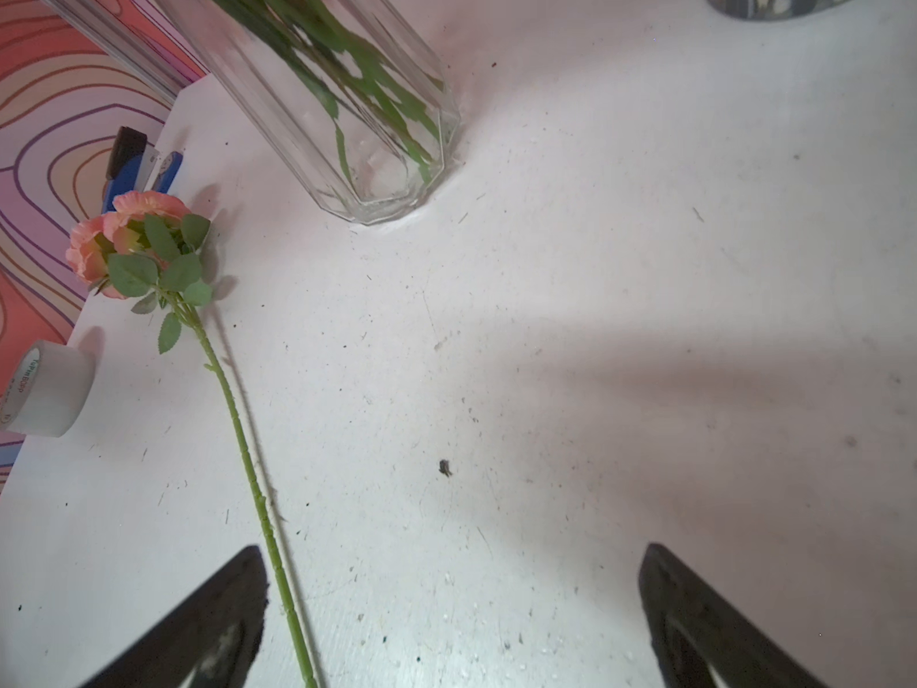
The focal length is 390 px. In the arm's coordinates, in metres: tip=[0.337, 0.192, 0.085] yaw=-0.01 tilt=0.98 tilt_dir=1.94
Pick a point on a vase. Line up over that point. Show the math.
Vase: pixel (330, 73)
Going straight down, the gripper lands at: (546, 553)
Error right in the image ≈ -0.067 m
Error up in the image ≈ 0.201 m
Image right, in the arm's axes = (cos(yaw), sin(yaw)) = (cos(-0.01), sin(-0.01)) = (1.000, -0.010)
Image up, in the arm's axes = (-sin(yaw), cos(yaw)) = (0.010, 1.000)
Move = error right × image right + error up × image up = -0.067 × (1.000, -0.010) + 0.201 × (0.010, 1.000) = (-0.065, 0.202) m
Goal = tip + move = (0.337, 0.192) + (-0.065, 0.202) = (0.272, 0.394) m
Distance to move = √((-0.065)² + 0.202²) = 0.212 m
Lined up to begin with (within 0.02 m)? 0.212 ≥ 0.02, so no
